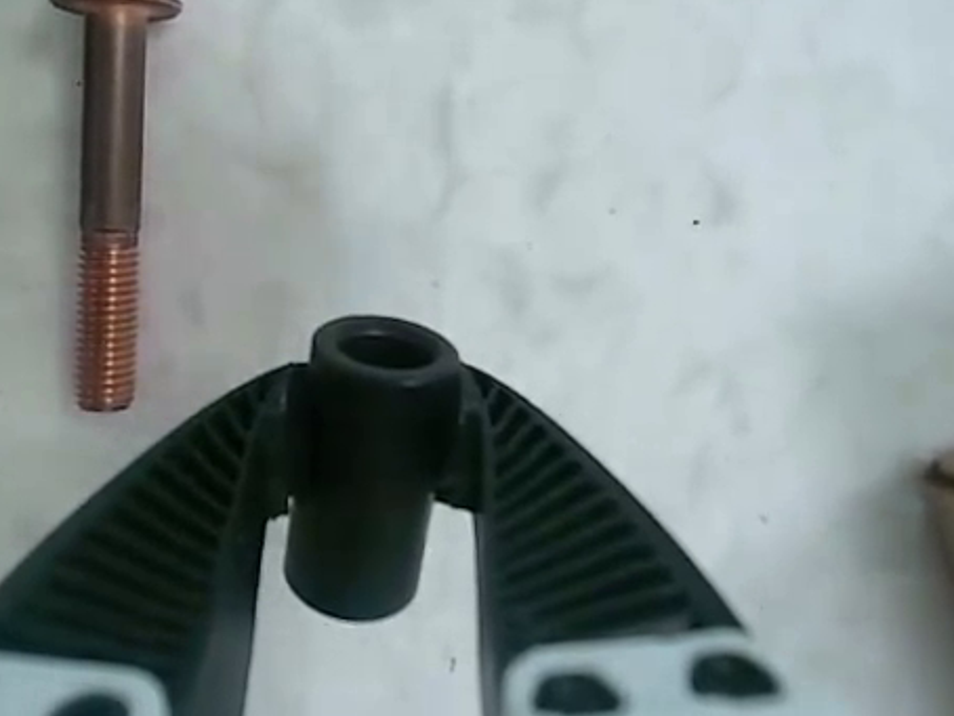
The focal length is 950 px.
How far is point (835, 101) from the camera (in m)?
0.16
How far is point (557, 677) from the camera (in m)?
0.07
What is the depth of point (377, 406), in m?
0.11
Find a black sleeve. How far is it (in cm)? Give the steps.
Pixel: (377, 481)
Opposite edges: (383, 318), (383, 618)
Size in pixels = 618 − 318 = 300 px
Physical size ≈ 4.0 cm
Distance = focal length × physical size / size in pixels = 950 × 4.0 / 300 = 12.7 cm
